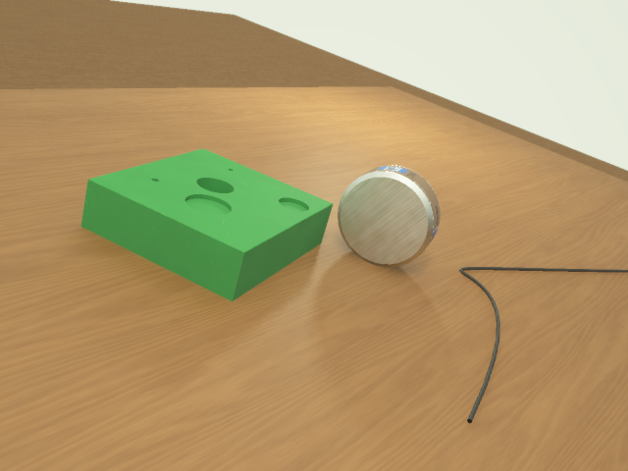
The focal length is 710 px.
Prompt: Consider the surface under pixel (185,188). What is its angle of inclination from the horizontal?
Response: 0 degrees

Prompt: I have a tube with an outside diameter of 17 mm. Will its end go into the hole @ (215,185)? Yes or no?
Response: yes

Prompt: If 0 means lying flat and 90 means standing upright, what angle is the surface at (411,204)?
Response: 90 degrees

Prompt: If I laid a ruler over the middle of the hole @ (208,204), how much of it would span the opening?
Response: 36 mm

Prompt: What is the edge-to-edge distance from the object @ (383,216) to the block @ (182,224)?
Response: 5 mm

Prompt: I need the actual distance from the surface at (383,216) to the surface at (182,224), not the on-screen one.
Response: 182 mm

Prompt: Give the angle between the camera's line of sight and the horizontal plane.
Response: 23 degrees

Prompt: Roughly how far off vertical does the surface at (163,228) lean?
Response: 0 degrees

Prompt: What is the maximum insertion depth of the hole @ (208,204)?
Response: 4 mm

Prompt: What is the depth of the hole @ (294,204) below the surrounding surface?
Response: 4 mm

